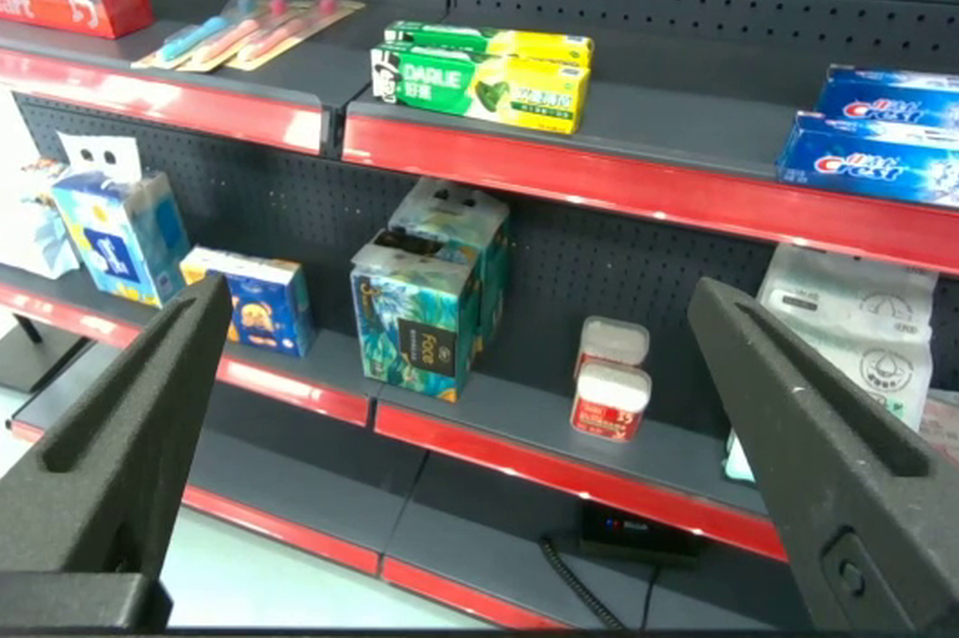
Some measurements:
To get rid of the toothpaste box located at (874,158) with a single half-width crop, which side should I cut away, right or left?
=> right
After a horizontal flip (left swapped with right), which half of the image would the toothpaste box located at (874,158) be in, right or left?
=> left
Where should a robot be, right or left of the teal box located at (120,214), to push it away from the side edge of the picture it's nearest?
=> left
